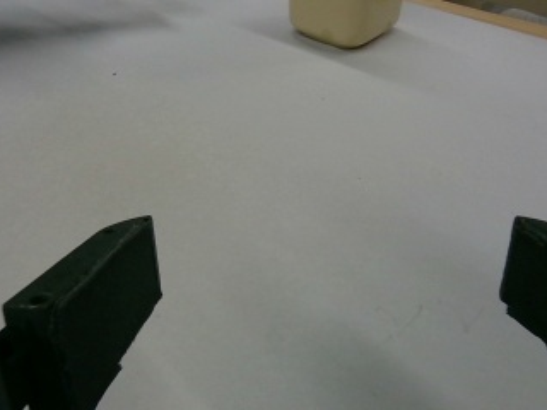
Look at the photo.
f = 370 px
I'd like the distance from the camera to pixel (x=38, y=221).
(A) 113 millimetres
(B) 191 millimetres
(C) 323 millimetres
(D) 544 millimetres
B
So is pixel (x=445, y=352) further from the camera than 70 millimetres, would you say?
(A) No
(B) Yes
B
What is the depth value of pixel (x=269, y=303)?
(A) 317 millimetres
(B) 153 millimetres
B
